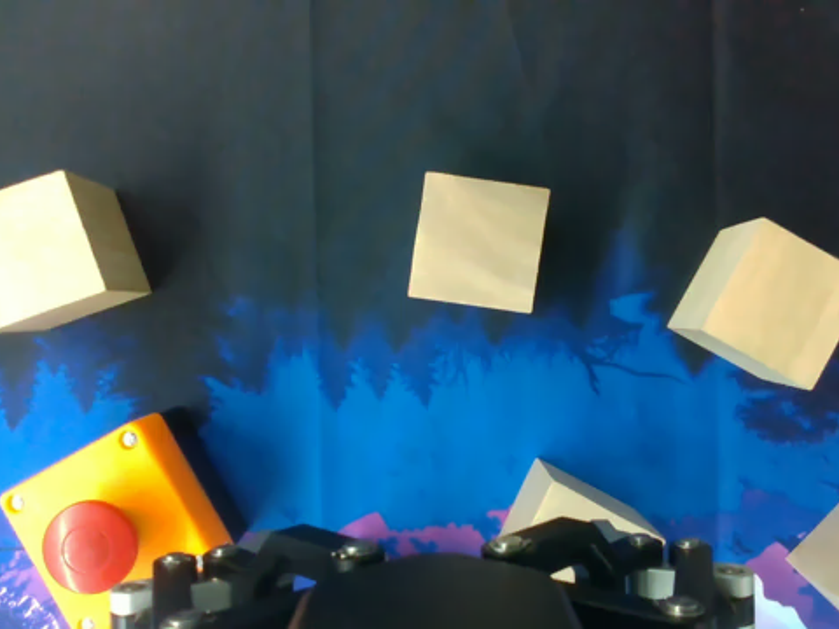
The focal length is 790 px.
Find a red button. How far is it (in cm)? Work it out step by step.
Pixel: (90, 540)
Endpoints: (44, 547), (137, 547)
Size in pixels = 137 - 44 = 93 px
Real size ≈ 3.8 cm
Depth = focal length × real size / size in pixels = 790 × 3.8 / 93 = 32.3 cm
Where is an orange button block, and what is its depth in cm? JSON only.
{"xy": [114, 509], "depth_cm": 33.5}
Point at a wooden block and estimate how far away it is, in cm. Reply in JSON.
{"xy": [41, 236], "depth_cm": 35.7}
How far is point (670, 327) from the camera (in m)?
0.420
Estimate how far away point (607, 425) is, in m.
0.423
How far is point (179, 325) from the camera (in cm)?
41.8
